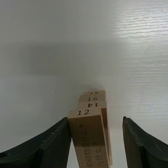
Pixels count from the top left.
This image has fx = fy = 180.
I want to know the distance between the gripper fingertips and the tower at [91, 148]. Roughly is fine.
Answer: Approximately 0.02 m.
